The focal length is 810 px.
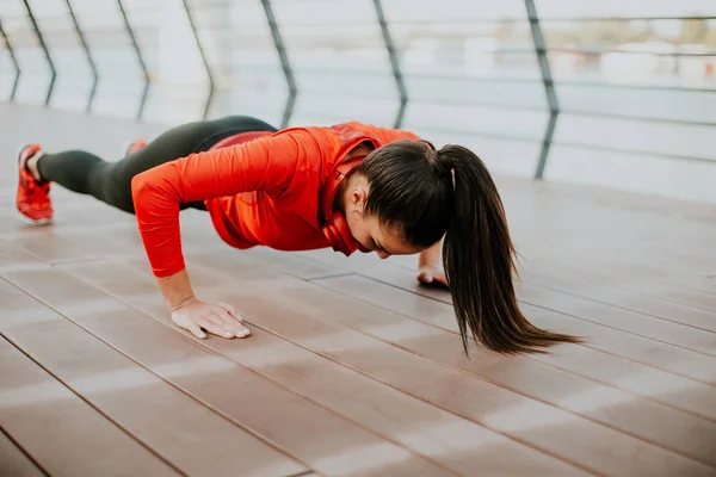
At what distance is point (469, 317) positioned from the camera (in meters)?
1.76

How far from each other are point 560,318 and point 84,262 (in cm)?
140

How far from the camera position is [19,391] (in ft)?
4.84

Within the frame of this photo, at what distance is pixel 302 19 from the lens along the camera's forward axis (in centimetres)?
695

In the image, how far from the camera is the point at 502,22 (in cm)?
559

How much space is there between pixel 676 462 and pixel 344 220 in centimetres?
89

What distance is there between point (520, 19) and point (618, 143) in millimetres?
8473

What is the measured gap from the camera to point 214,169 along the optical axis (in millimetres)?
1787

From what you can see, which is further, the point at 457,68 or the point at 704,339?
the point at 457,68

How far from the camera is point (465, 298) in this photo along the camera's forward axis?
1751 mm

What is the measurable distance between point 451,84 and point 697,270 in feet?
14.2

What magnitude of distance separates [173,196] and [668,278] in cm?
159

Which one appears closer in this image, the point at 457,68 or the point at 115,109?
the point at 457,68

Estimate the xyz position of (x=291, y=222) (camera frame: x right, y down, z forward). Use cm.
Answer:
(-17, -4, 206)

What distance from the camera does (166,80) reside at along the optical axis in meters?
8.84

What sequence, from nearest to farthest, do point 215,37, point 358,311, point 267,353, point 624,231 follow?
point 267,353 < point 358,311 < point 624,231 < point 215,37

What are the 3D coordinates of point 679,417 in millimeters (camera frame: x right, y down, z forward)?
(590, 329, 1484)

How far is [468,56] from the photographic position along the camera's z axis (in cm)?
643

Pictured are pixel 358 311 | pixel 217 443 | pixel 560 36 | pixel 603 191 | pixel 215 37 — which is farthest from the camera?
pixel 215 37

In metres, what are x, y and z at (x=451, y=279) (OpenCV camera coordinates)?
(0.20, 0.09, 1.76)

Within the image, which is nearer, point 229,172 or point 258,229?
point 229,172

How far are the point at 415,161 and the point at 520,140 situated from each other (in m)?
3.87

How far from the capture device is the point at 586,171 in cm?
1446
